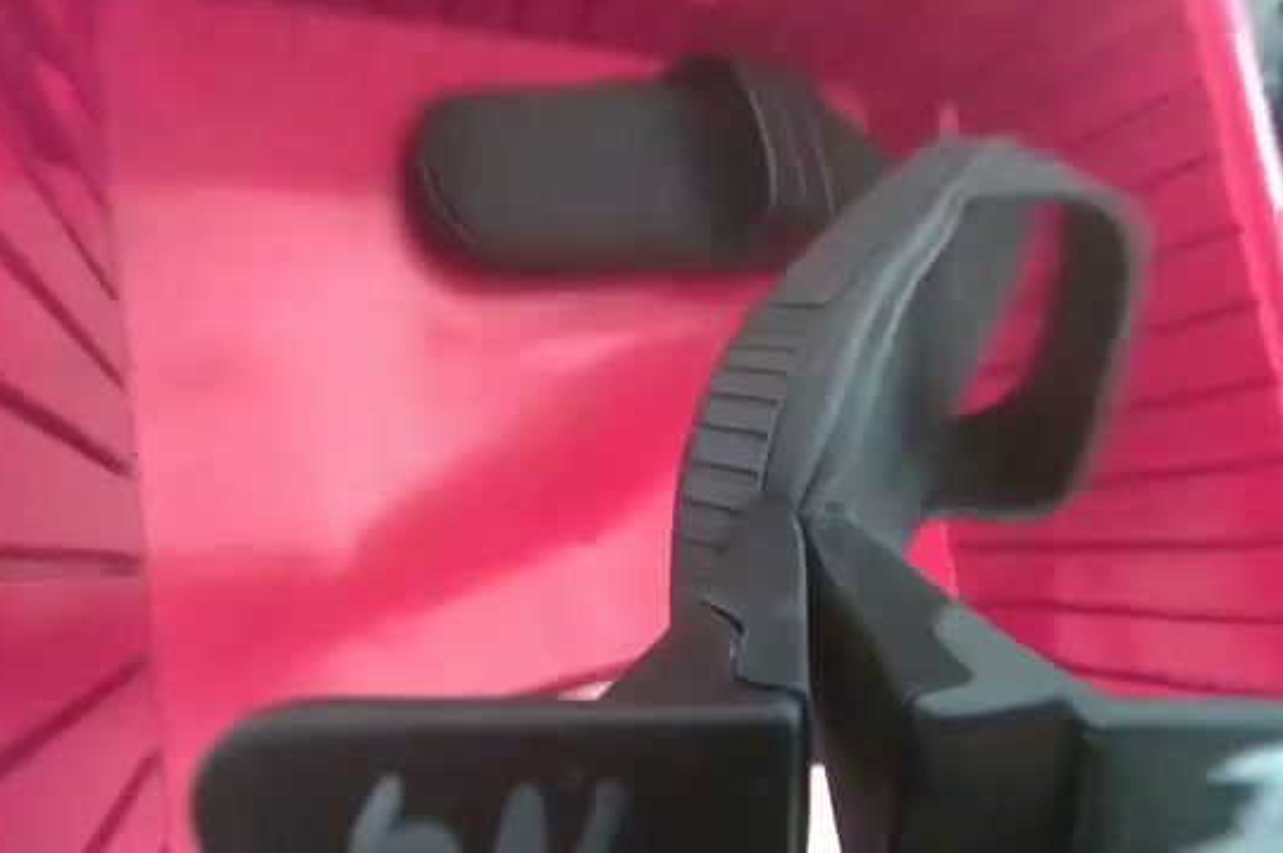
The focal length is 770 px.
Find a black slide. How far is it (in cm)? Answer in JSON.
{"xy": [680, 172], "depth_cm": 39.1}
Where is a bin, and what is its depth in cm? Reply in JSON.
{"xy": [315, 444], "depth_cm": 31.2}
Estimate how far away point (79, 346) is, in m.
0.228
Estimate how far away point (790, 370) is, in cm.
13.2
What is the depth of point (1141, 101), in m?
0.349
